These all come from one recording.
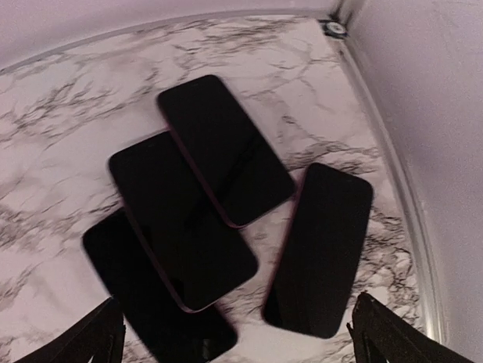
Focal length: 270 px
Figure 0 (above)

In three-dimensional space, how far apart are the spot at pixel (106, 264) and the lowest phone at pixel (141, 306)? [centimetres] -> 4.5
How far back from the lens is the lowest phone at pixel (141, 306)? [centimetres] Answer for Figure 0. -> 18.8
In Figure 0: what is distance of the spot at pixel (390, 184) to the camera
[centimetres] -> 24.7
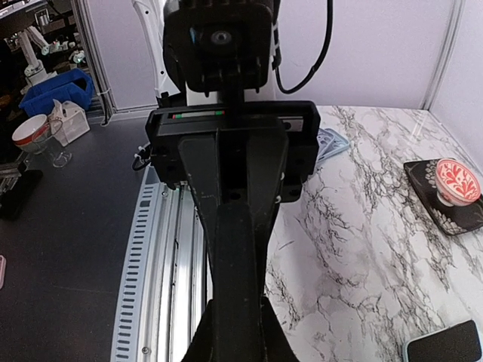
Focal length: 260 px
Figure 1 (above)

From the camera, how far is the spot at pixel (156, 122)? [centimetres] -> 14.1
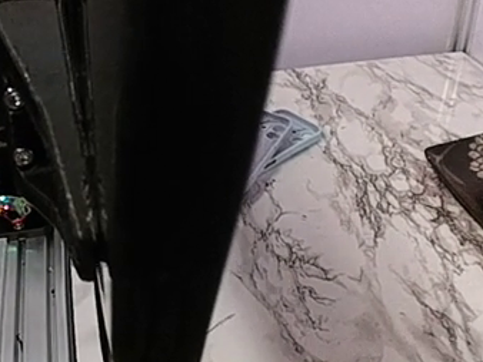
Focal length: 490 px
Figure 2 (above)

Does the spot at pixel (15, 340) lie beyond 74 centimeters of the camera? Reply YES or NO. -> NO
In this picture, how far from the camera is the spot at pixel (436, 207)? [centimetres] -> 52.0
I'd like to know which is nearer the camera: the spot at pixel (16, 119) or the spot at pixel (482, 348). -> spot at pixel (16, 119)
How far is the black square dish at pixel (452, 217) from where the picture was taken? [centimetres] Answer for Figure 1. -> 38.4
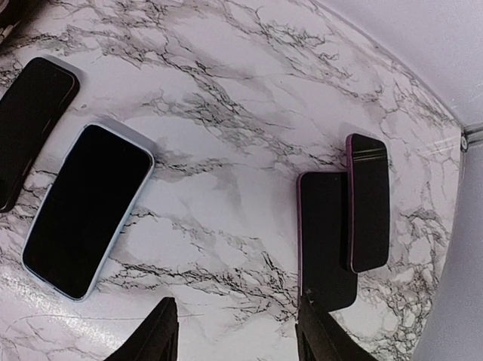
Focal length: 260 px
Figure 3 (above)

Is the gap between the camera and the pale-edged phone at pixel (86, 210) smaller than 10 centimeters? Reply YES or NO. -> NO
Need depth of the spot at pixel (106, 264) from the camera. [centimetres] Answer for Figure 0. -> 19.5
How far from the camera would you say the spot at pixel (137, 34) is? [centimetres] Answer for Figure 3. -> 23.5
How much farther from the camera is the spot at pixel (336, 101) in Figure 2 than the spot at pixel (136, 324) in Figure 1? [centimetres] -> 37.7
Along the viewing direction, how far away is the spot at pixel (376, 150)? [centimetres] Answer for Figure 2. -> 59.6
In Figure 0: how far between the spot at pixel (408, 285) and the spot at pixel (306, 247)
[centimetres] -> 12.0
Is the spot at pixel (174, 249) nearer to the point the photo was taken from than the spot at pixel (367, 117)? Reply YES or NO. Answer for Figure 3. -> YES
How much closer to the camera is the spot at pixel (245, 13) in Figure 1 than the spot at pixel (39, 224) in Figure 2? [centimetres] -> 39.3
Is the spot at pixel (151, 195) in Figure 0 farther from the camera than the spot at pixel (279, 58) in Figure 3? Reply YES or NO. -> NO
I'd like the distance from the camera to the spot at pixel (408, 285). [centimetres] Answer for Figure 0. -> 21.6
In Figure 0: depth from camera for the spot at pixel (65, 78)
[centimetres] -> 26.1
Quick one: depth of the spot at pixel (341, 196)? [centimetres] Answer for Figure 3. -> 25.0
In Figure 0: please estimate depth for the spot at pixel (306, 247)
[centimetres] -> 21.4
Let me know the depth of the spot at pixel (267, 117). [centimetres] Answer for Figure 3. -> 25.4
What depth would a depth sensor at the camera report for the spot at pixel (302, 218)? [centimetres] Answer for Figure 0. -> 22.1
